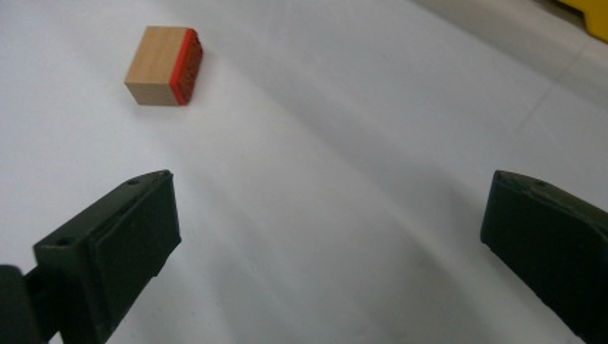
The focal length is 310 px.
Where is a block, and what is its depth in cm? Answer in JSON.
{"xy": [164, 66], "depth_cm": 13.4}
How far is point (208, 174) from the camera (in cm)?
12.6
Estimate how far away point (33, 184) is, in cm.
12.4
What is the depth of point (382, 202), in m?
0.120
